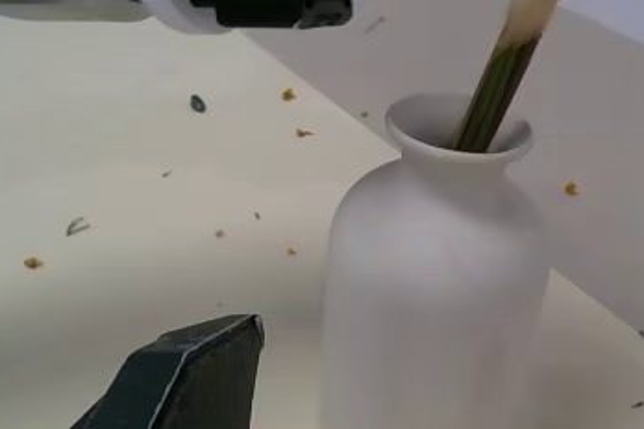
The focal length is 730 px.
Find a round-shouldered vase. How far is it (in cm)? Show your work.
Pixel: (433, 341)
Endpoints: (323, 290), (541, 304)
Size in pixels = √((541 − 323)² + (304 − 290)²) = 218 px
Physical size ≈ 7.5 cm
Distance = focal length × physical size ÷ size in pixels = 730 × 7.5 ÷ 218 = 25.1 cm
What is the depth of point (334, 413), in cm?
26.5
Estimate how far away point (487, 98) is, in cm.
21.8
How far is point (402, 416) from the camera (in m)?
0.247
